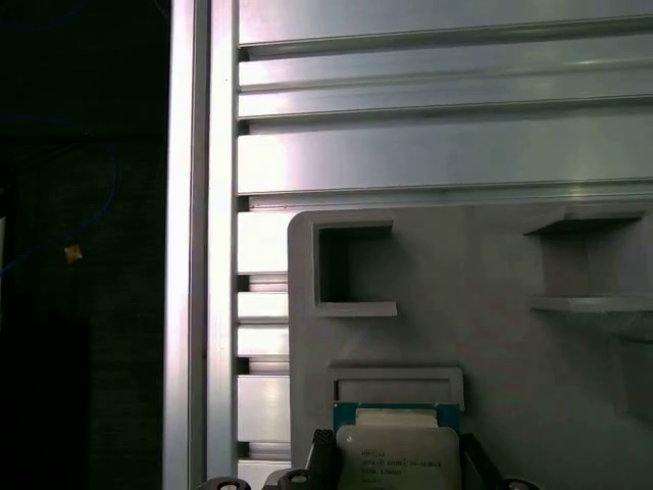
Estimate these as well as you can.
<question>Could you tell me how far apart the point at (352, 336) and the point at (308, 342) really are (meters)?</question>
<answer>Estimated: 0.020 meters.</answer>
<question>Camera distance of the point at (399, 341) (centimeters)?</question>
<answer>Around 18.2 centimeters.</answer>
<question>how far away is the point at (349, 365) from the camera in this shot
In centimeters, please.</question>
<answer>Approximately 18.2 centimeters.</answer>
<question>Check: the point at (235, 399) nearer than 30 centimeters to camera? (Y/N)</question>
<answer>Y</answer>
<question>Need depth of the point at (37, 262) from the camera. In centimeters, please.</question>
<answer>It's about 106.0 centimeters away.</answer>
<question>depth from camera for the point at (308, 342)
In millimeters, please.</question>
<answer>It's roughly 186 millimeters from the lens.</answer>
